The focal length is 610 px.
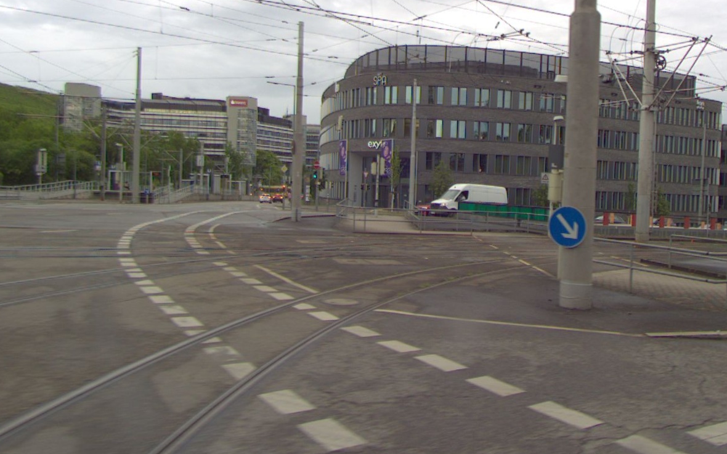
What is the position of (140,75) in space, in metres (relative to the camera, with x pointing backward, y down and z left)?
(-44.24, -10.40, 15.75)

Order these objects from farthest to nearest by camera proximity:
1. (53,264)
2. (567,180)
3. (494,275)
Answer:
(567,180)
(494,275)
(53,264)

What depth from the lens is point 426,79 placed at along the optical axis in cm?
6864

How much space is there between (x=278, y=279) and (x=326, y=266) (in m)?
2.07

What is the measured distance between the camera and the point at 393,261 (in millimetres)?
11657

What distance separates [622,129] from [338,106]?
36086mm

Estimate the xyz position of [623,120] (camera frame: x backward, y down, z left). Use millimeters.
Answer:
(-73449, -12832, -32645)

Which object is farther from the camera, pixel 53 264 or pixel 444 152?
pixel 444 152

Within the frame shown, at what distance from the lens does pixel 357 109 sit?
241 ft

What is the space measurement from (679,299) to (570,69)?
510 cm

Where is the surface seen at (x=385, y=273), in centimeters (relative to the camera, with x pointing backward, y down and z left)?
(-971, 71, -36)

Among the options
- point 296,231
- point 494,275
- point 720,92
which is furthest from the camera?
point 720,92

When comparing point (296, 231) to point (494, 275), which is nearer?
point (494, 275)

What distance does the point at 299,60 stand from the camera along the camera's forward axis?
26.6 meters

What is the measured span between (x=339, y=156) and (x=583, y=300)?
65263mm

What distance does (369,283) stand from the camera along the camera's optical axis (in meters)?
8.45

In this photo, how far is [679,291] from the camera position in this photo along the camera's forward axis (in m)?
10.2

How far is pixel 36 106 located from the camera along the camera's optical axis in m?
43.7

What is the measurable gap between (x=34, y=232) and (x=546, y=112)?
65.7 metres

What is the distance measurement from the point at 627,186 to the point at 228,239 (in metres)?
56.9

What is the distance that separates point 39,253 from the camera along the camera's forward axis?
8.43 metres

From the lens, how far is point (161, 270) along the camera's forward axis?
799cm

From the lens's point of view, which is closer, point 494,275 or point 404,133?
point 494,275
